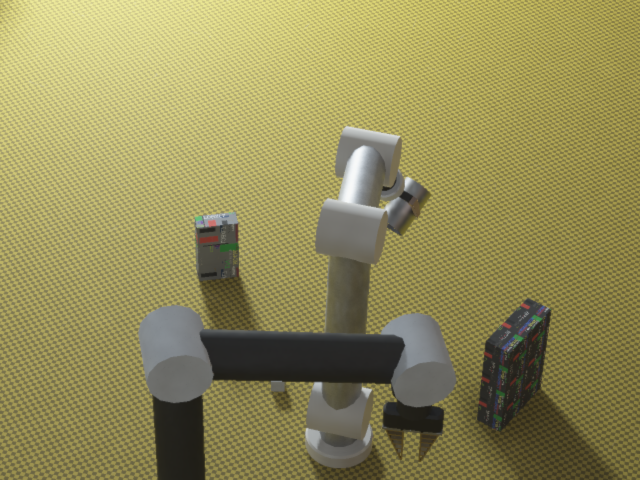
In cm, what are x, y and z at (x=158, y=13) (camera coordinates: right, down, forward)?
(-42.7, -59.9, 486.9)

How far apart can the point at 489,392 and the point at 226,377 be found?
0.932m

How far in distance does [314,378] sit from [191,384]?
20.6 cm

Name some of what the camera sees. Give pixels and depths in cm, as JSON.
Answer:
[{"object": "mug", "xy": [403, 209], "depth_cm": 392.3}]

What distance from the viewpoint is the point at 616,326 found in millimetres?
4008

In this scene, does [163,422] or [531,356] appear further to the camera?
[531,356]

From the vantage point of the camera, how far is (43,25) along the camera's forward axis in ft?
15.809

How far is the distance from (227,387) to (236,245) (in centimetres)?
35.4

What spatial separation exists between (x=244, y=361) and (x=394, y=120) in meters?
1.719

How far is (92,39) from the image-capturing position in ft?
15.667

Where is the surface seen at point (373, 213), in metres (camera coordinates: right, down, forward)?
(0.098, -0.048, 3.367)

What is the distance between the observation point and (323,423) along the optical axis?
11.912 ft

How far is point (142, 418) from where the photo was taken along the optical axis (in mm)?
3778

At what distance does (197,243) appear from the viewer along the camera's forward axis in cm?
401.8

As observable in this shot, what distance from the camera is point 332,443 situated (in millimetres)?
3680

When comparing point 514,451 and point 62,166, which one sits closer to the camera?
point 514,451

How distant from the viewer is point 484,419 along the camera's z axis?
3776 mm

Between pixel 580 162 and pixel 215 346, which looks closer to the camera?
pixel 215 346
